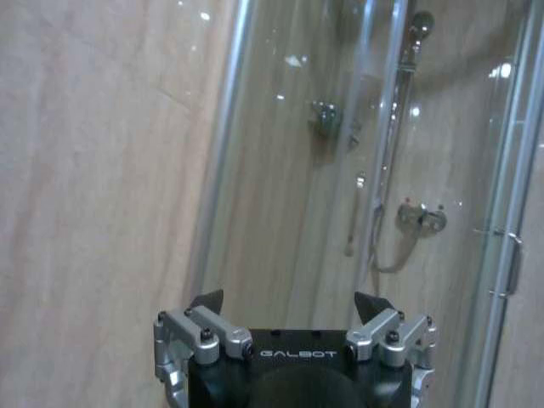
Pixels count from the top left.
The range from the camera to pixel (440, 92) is one hundred twenty-two centimetres.
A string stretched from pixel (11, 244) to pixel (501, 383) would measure one hundred forty-six centimetres.
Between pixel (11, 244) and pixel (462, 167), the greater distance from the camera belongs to pixel (462, 167).
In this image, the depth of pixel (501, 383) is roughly one hundred two centimetres.
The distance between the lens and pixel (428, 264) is one hundred eighteen centimetres.
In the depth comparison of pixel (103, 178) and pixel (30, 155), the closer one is pixel (30, 155).
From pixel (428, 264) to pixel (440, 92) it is fifty-seven centimetres.
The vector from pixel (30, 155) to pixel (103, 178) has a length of eleven centimetres.
